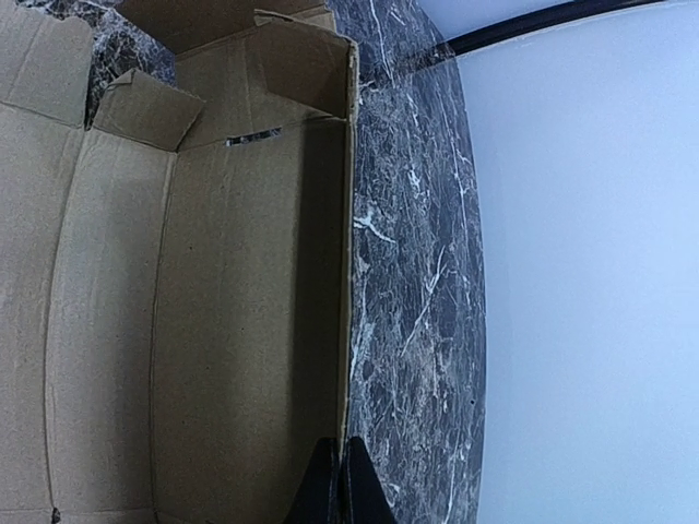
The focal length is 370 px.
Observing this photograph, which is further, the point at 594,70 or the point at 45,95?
the point at 594,70

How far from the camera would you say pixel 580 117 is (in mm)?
531

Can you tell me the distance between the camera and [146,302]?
15.8 centimetres

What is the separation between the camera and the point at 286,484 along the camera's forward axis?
0.122 metres

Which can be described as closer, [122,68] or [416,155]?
[122,68]

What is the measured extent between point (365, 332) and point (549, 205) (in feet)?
1.456

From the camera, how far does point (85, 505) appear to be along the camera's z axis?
114 millimetres

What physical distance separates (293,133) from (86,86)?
0.105 meters

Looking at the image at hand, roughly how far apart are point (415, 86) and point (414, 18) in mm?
181

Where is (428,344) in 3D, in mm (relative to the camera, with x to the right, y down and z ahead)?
(95, 87, 386)

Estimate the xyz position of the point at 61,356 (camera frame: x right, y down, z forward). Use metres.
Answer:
(-0.115, 0.039, 0.122)

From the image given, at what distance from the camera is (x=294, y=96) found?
0.502ft

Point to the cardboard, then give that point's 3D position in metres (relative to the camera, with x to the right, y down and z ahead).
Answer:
(220, 307), at (-0.049, 0.018, 0.149)

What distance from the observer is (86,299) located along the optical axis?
0.444 ft

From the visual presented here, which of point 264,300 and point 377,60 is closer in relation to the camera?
point 264,300

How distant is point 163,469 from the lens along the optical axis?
5.58 inches

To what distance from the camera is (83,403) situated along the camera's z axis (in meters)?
0.126

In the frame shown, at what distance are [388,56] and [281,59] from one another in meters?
0.322
